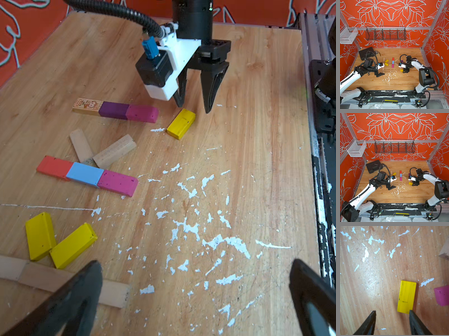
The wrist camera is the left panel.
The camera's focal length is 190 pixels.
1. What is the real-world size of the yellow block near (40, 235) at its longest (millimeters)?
62 millimeters
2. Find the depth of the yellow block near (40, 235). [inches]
11.1 inches
